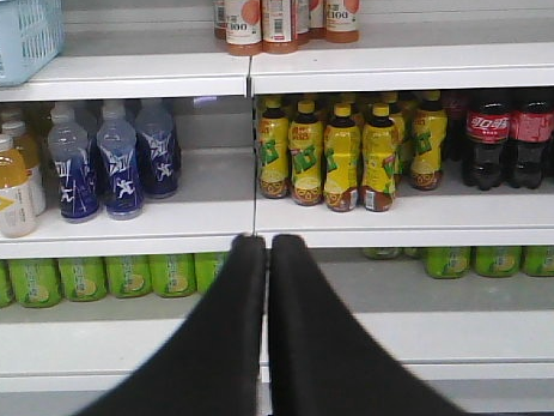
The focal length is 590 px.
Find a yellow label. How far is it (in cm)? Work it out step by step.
Pixel: (379, 148)
Endpoints: (379, 127), (379, 192)
Size in pixels = 192 - 127 = 65 px
Actual size ~ 12.5 cm
Distance from the camera = focal length * actual size / size in pixels = 590 * 12.5 / 65 = 113.5 cm
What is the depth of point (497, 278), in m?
1.318
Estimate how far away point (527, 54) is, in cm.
101.3
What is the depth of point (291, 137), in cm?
111.0
